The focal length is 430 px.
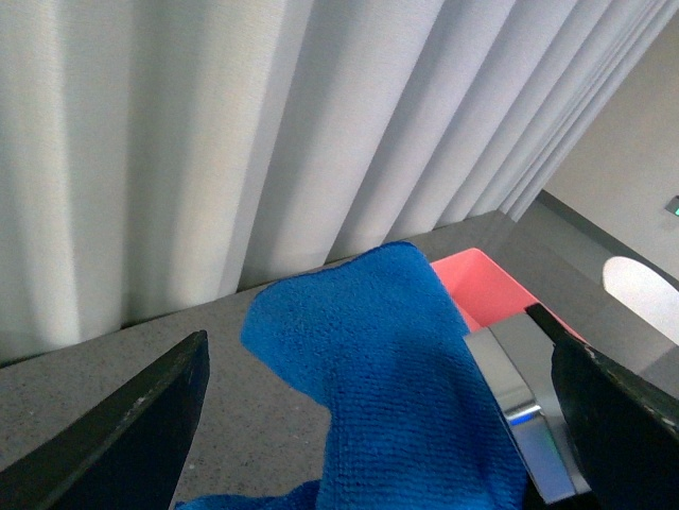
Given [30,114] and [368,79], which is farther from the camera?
[368,79]

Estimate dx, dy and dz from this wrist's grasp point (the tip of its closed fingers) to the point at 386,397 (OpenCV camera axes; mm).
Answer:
(6, 22, 31)

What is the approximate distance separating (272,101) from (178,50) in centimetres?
8.3

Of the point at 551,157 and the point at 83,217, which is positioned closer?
the point at 83,217

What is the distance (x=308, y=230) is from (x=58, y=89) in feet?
1.217

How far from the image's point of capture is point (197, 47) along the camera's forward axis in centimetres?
33.0

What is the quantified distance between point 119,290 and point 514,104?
71.4 cm

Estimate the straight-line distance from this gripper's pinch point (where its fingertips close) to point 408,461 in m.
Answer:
0.039

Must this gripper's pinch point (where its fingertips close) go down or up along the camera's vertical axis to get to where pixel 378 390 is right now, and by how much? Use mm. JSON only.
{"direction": "down", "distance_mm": 20}

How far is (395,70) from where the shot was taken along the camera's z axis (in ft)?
1.511

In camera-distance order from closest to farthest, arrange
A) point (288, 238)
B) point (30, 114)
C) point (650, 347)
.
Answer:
1. point (30, 114)
2. point (288, 238)
3. point (650, 347)

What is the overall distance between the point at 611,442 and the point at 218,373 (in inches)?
18.36

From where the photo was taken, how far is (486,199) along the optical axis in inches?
39.98

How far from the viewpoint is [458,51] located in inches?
20.84

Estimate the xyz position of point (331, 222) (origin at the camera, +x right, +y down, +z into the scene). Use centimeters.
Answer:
(-1.1, -5.6, 61.5)

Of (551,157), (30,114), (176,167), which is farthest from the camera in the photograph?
(551,157)

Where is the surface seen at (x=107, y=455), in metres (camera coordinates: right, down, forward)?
(-0.035, 0.029, 0.064)

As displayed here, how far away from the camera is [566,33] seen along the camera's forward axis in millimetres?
700

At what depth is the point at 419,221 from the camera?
838 mm

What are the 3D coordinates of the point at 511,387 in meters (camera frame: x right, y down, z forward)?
(0.044, 0.032, 0.107)

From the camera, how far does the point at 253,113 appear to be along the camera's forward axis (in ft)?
1.204

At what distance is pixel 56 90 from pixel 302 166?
29.0cm

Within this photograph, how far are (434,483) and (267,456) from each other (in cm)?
36.7

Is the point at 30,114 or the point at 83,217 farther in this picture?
the point at 83,217

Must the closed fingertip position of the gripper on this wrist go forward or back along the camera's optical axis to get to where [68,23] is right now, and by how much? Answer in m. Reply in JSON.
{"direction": "forward", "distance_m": 0.139}

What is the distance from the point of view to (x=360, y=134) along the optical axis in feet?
1.672

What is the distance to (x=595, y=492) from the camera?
8.7 cm
